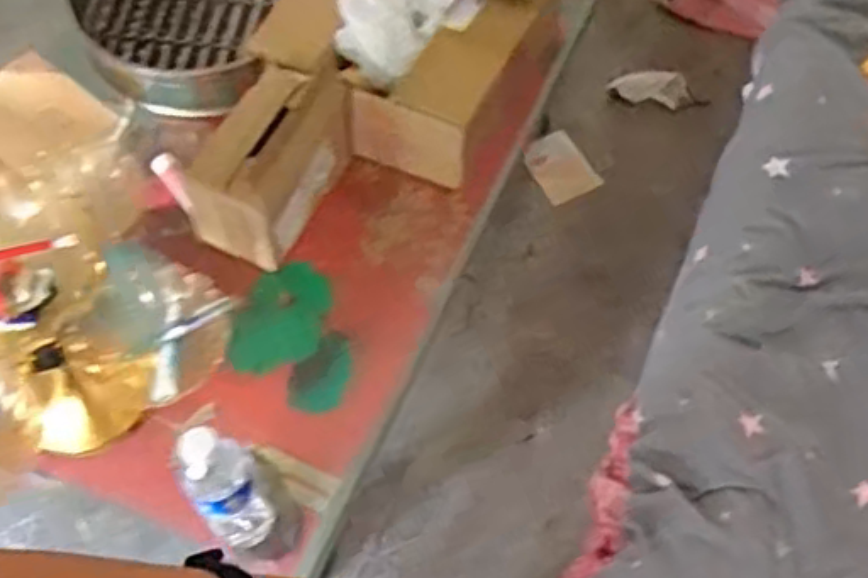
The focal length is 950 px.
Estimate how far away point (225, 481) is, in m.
0.905
